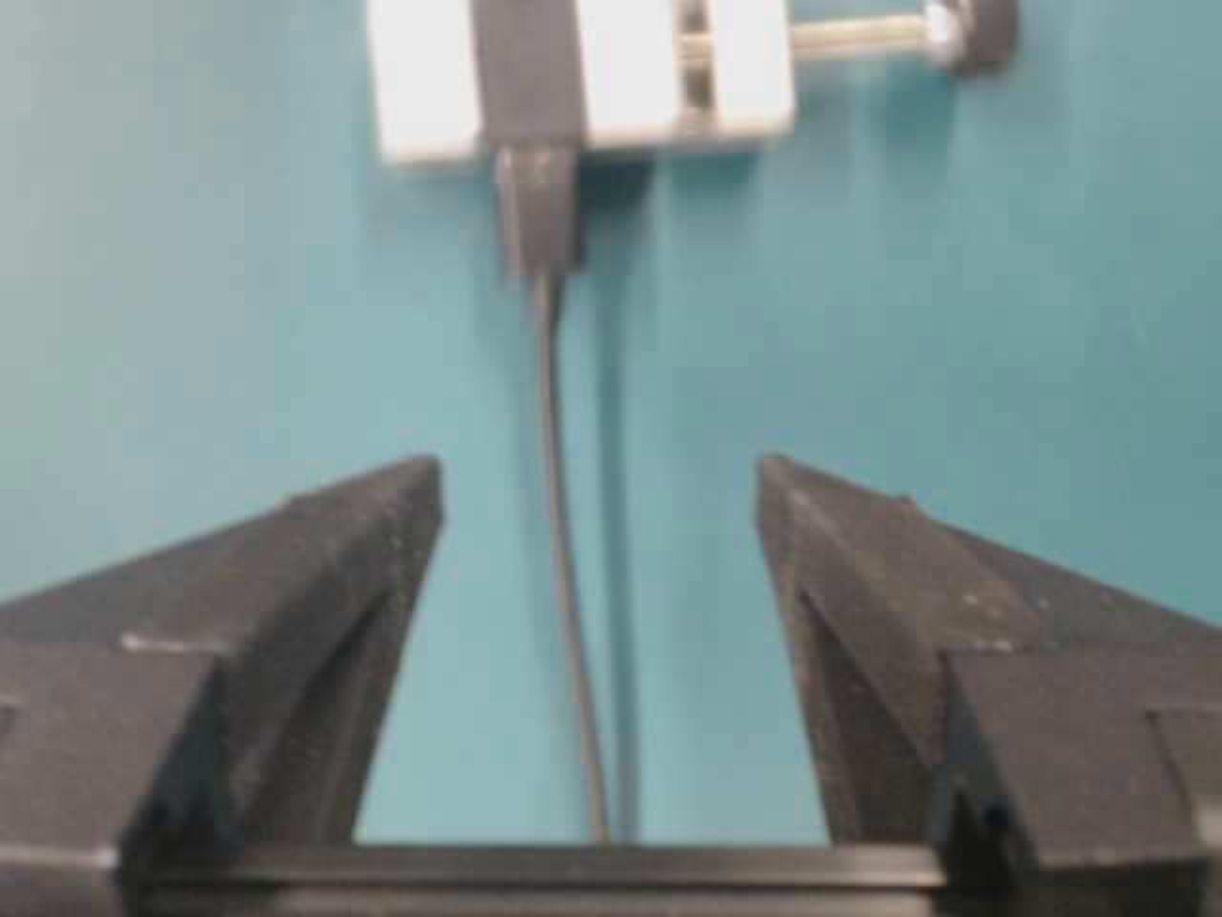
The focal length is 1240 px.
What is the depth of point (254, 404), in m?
0.205
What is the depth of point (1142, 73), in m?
0.210
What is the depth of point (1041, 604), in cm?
9.6
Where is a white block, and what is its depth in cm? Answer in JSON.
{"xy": [422, 39], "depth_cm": 17.5}
